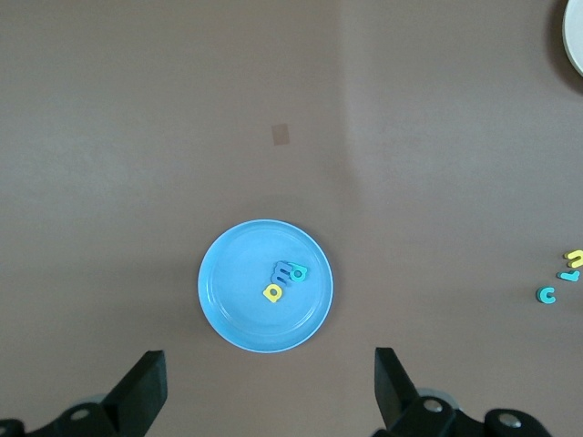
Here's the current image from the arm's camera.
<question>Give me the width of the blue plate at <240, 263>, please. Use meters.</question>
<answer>Best guess: 0.197 m.</answer>
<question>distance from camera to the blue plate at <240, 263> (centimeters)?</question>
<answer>Roughly 53.2 cm.</answer>
